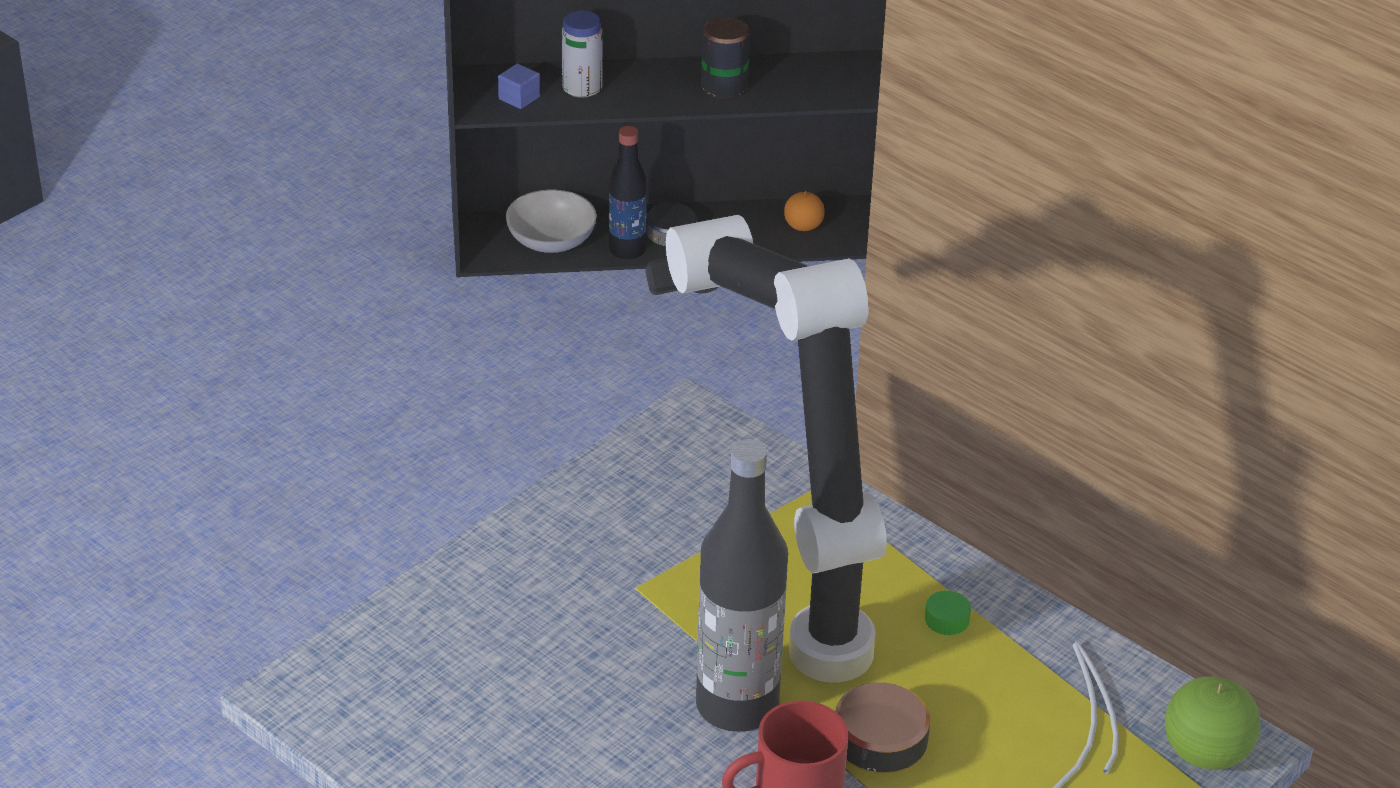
Determine the distance from the spot at (1309, 659) to the cap at (947, 612). (in meters)
0.51 meters
Under 5.4 meters from the camera, the cap at (947, 612)?
yes
How far does the camera sit from the can at (884, 726) (meters)?
2.45 meters
Please tell me the depth of the bottle at (741, 602) as seen from the camera. (in meters)
2.39 meters
Depth of the spot at (1309, 659) from the viewer (meters)?
2.89 meters
Work out which of the spot at (754, 568) and the spot at (979, 334) is closer to the camera.
the spot at (754, 568)
